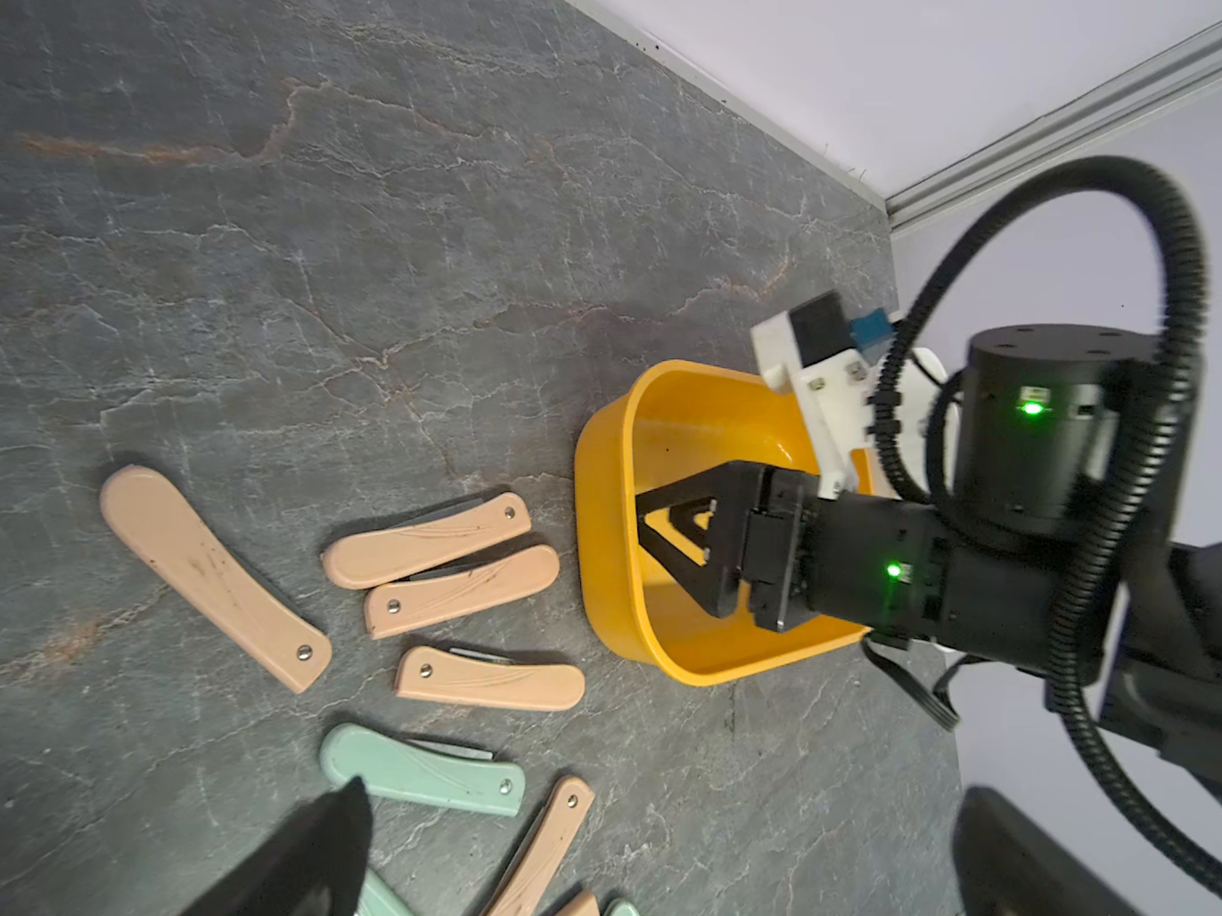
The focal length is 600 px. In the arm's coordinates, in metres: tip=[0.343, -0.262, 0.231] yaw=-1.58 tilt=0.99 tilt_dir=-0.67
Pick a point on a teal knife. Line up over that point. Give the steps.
Teal knife: at (436, 773)
Where the gripper would land: (294, 719)
Error right in the picture ≈ 0.058 m
Error up in the picture ≈ -0.025 m
Picture right, in the arm's axes = (cos(yaw), sin(yaw)) = (cos(-1.58), sin(-1.58)) = (-0.009, -1.000)
Picture up, in the arm's axes = (-sin(yaw), cos(yaw)) = (1.000, -0.009)
Move = error right × picture right + error up × picture up = 0.058 × (-0.009, -1.000) + (-0.025) × (1.000, -0.009) = (-0.026, -0.058) m
New position = tip + move = (0.343, -0.262) + (-0.026, -0.058) = (0.317, -0.320) m
Length of the move = √((-0.026)² + (-0.058)²) = 0.064 m
Lined up before the move (within 0.02 m)? 0.064 ≥ 0.02, so no
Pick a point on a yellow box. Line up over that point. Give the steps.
Yellow box: at (698, 417)
Where the gripper would land: (294, 719)
Error right in the picture ≈ 0.222 m
Error up in the picture ≈ 0.170 m
Picture right, in the arm's axes = (cos(yaw), sin(yaw)) = (cos(-1.58), sin(-1.58)) = (-0.009, -1.000)
Picture up, in the arm's axes = (-sin(yaw), cos(yaw)) = (1.000, -0.009)
Move = error right × picture right + error up × picture up = 0.222 × (-0.009, -1.000) + 0.170 × (1.000, -0.009) = (0.168, -0.224) m
New position = tip + move = (0.343, -0.262) + (0.168, -0.224) = (0.511, -0.486) m
Length of the move = √(0.168² + (-0.224)²) = 0.280 m
Lined up before the move (within 0.02 m)? 0.280 ≥ 0.02, so no
